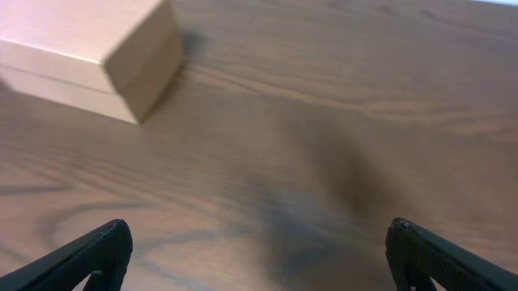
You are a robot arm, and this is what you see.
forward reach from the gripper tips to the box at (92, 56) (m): 0.183
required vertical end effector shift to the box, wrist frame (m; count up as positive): 0.045
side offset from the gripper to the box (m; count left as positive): 0.155
